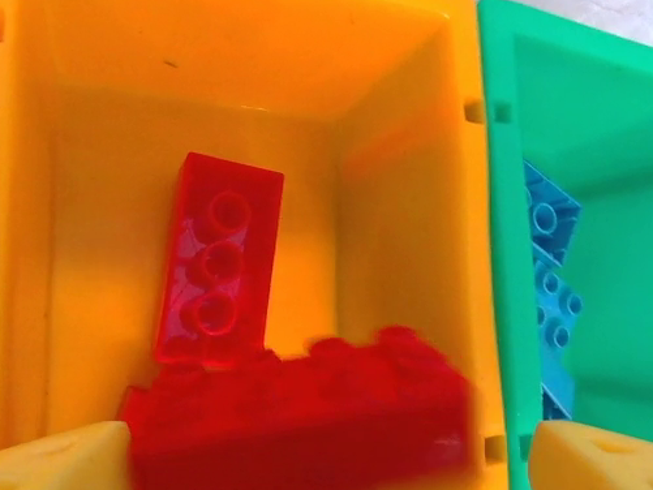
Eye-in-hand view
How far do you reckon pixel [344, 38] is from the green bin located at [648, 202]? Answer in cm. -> About 14.8 centimetres apart.
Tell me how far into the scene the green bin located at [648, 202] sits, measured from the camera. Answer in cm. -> It's roughly 20.8 centimetres from the lens.
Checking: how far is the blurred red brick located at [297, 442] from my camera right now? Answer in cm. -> I'd say 9.5 centimetres.
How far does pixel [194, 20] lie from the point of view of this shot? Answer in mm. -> That's 131 millimetres.
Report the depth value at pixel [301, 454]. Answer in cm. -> It's about 9.5 centimetres away.
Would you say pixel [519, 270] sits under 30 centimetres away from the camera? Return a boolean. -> true
